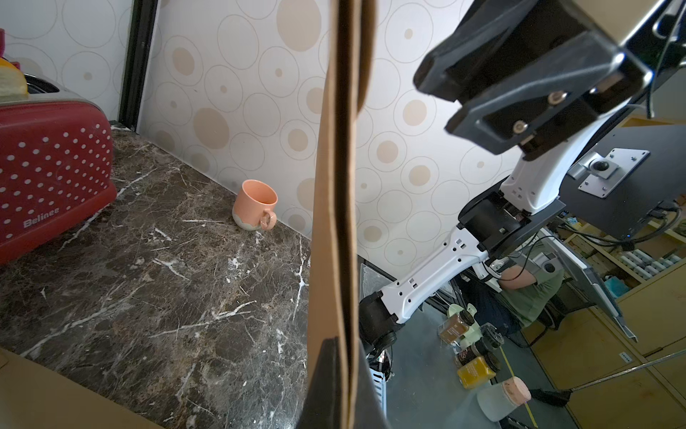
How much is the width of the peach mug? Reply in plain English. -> It's about 10.1 cm across.
